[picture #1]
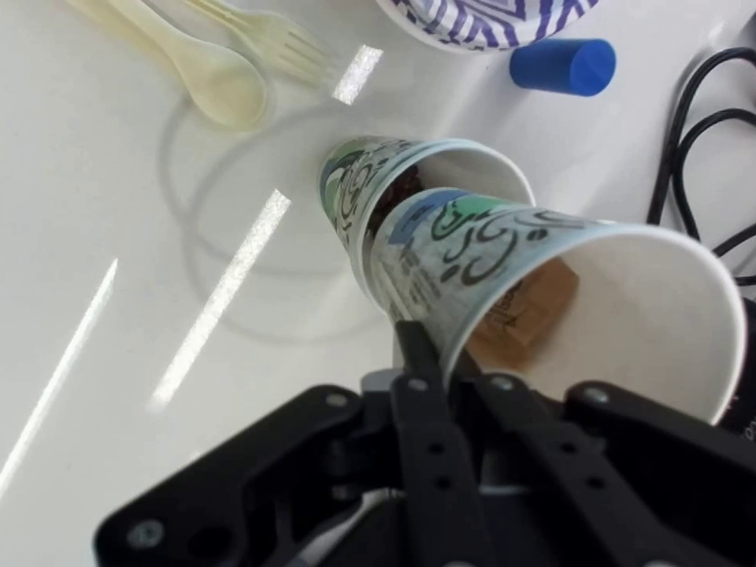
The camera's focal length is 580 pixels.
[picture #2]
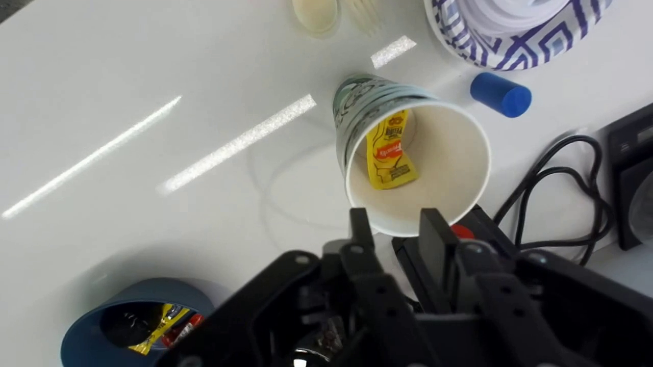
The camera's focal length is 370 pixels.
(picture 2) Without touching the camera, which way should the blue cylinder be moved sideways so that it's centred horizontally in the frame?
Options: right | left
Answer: right
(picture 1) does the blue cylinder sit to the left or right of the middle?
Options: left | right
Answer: right
